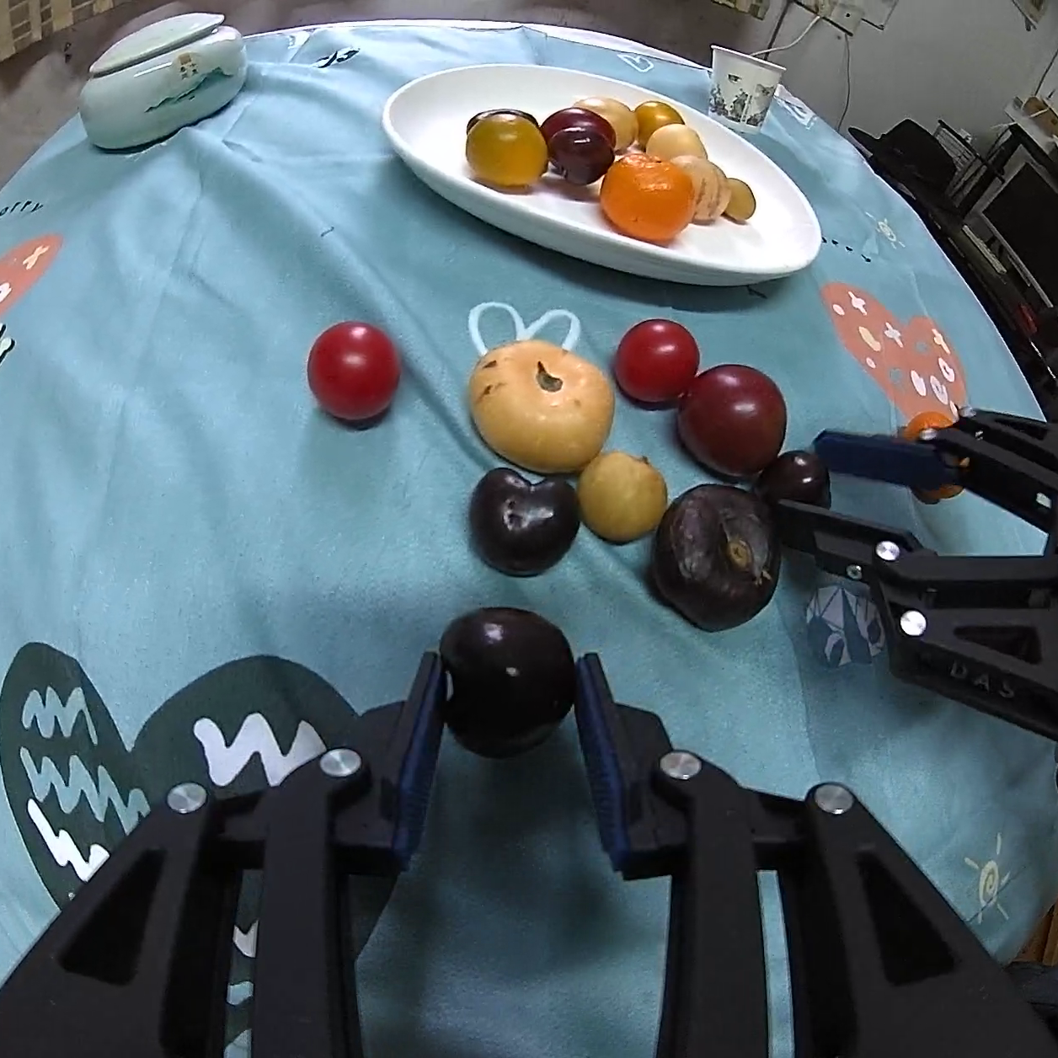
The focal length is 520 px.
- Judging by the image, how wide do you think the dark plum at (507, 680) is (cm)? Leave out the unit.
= 2.8
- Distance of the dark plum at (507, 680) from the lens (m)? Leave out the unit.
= 0.109
